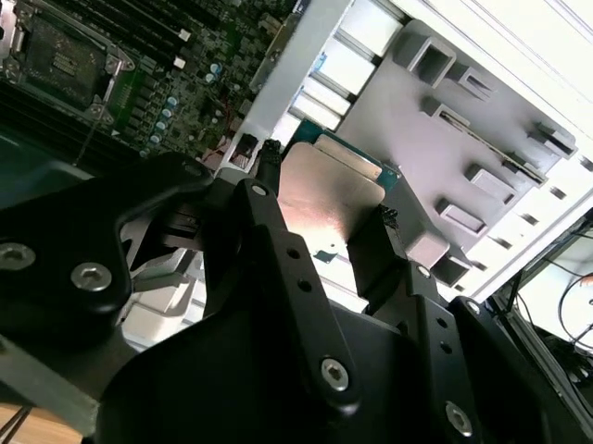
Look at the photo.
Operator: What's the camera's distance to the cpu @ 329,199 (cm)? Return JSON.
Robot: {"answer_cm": 14.5}
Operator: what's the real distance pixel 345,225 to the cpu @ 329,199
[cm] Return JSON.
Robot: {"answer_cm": 1.4}
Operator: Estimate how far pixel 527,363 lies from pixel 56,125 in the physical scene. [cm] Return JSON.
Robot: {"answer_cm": 39.4}
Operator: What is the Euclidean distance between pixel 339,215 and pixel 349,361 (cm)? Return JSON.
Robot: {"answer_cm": 8.8}
